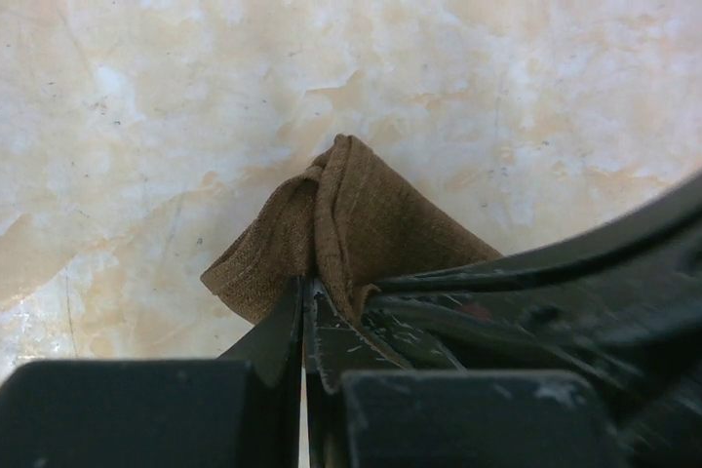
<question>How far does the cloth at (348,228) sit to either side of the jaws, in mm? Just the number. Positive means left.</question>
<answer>-16</answer>
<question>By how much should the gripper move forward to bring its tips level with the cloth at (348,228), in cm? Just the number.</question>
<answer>2.1</answer>
